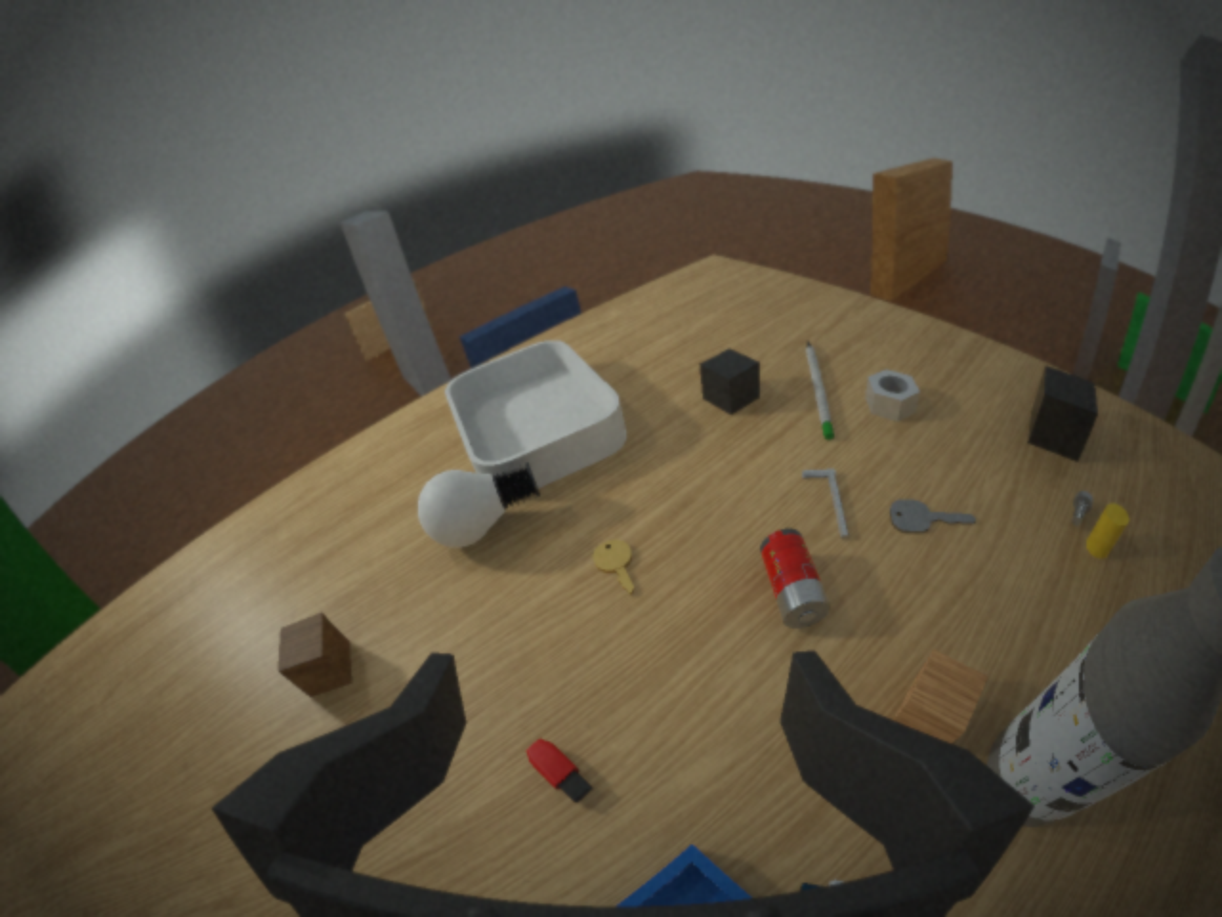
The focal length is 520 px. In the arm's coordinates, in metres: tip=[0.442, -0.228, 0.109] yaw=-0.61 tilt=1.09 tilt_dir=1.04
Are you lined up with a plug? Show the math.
Plug: at (558, 770)
Spot straight below the gripper: (672, 806)
Gap right in the picture ≈ -0.050 m
Gap up in the picture ≈ 0.017 m
Picture right, in the arm's axes = (cos(yaw), sin(yaw)) = (cos(-0.61), sin(-0.61)) = (0.820, -0.573)
Picture up, in the arm's axes = (-sin(yaw), cos(yaw)) = (0.573, 0.820)
Move = gap right * picture right + gap up * picture up = -0.050 * (0.820, -0.573) + 0.017 * (0.573, 0.820) = (-0.031, 0.043) m
New position = tip + move = (0.442, -0.228) + (-0.031, 0.043) = (0.411, -0.185) m
Distance to move = sqrt((-0.031)^2 + 0.043^2) = 0.053 m
Lined up (within 0.02 m)? 0.053 >= 0.02, so no
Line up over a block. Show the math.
Block: at (942, 698)
Spot straight below the gripper: (672, 806)
Gap right in the picture ≈ 0.124 m
Gap up in the picture ≈ 0.020 m
Picture right, in the arm's axes = (cos(yaw), sin(yaw)) = (cos(-0.61), sin(-0.61)) = (0.820, -0.573)
Picture up, in the arm's axes = (-sin(yaw), cos(yaw)) = (0.573, 0.820)
Move = gap right * picture right + gap up * picture up = 0.124 * (0.820, -0.573) + 0.020 * (0.573, 0.820) = (0.113, -0.055) m
New position = tip + move = (0.442, -0.228) + (0.113, -0.055) = (0.555, -0.283) m
Distance to move = sqrt(0.113^2 + (-0.055)^2) = 0.126 m
Lined up already (within 0.02 m)? 0.126 >= 0.02, so no
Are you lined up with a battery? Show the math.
Battery: at (795, 579)
Spot straight below the gripper: (672, 806)
Gap right in the picture ≈ 0.072 m
Gap up in the picture ≈ 0.101 m
Picture right, in the arm's axes = (cos(yaw), sin(yaw)) = (cos(-0.61), sin(-0.61)) = (0.820, -0.573)
Picture up, in the arm's axes = (-sin(yaw), cos(yaw)) = (0.573, 0.820)
Move = gap right * picture right + gap up * picture up = 0.072 * (0.820, -0.573) + 0.101 * (0.573, 0.820) = (0.117, 0.042) m
New position = tip + move = (0.442, -0.228) + (0.117, 0.042) = (0.559, -0.186) m
Distance to move = sqrt(0.117^2 + 0.042^2) = 0.124 m
Lined up (within 0.02 m)? 0.124 >= 0.02, so no
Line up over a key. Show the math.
Key: at (615, 560)
Spot straight below the gripper: (672, 806)
Gap right in the picture ≈ -0.025 m
Gap up in the picture ≈ 0.147 m
Picture right, in the arm's axes = (cos(yaw), sin(yaw)) = (cos(-0.61), sin(-0.61)) = (0.820, -0.573)
Picture up, in the arm's axes = (-sin(yaw), cos(yaw)) = (0.573, 0.820)
Move = gap right * picture right + gap up * picture up = -0.025 * (0.820, -0.573) + 0.147 * (0.573, 0.820) = (0.064, 0.135) m
New position = tip + move = (0.442, -0.228) + (0.064, 0.135) = (0.506, -0.093) m
Distance to move = sqrt(0.064^2 + 0.135^2) = 0.149 m
Lined up already (within 0.02 m)? 0.149 >= 0.02, so no
